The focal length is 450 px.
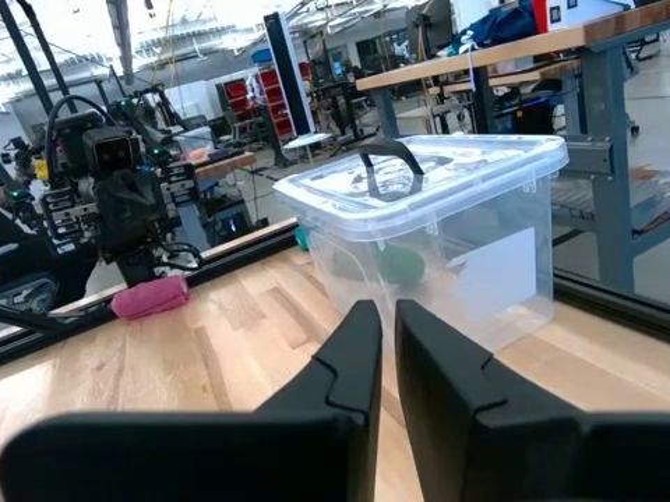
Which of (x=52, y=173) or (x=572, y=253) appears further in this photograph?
(x=572, y=253)

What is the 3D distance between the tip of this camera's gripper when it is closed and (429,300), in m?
0.238

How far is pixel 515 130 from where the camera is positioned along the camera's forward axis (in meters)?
3.058

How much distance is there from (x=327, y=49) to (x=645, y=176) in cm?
398.8

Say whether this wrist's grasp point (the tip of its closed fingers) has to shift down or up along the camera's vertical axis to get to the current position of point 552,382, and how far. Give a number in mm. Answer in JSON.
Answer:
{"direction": "down", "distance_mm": 81}

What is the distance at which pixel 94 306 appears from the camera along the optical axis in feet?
2.497

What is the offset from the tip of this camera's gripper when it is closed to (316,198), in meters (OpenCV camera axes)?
(-0.028, -0.061, 0.264)

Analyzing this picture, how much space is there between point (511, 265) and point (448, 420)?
1.034ft

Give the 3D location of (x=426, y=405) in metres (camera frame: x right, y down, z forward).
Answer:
(0.017, 0.028, 0.082)

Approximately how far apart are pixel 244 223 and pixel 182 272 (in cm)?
245.0

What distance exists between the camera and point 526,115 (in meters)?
3.081

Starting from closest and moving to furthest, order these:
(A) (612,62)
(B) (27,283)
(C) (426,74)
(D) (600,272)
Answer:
(A) (612,62), (D) (600,272), (C) (426,74), (B) (27,283)

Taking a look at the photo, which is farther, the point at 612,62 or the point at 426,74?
the point at 426,74

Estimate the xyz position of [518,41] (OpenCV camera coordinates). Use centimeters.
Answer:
(47.4, -54.2, 115.4)

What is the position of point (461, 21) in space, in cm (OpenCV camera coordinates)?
(112.4, -203.9, 398.7)

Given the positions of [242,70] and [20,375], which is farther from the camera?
[242,70]

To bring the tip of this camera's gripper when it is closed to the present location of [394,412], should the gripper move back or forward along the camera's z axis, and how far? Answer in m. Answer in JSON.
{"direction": "forward", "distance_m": 0.246}

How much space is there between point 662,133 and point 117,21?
4.714 m

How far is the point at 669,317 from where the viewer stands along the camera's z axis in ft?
1.108

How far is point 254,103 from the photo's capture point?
4.857m

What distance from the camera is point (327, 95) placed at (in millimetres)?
4930

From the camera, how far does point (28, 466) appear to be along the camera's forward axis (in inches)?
1.41

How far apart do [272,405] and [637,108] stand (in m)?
4.603

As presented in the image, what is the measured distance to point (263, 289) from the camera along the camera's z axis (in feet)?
2.159

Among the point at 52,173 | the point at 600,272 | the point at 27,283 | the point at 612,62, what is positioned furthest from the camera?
the point at 27,283

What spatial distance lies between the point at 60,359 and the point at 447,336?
68.1 cm

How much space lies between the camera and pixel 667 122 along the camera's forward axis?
122.97 inches
